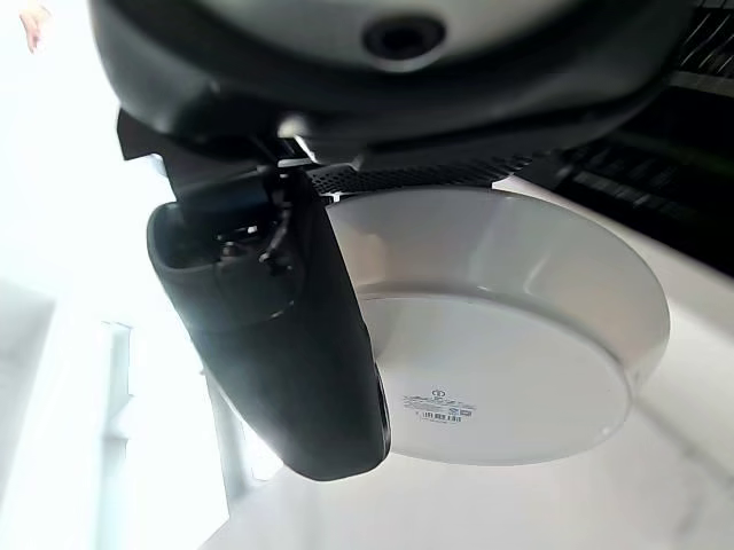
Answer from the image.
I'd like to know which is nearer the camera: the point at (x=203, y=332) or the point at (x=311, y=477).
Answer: the point at (x=203, y=332)
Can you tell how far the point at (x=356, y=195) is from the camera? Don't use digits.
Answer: eleven centimetres
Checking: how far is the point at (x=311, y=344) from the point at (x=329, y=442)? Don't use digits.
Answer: three centimetres
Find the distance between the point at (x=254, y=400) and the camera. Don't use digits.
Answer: seven centimetres
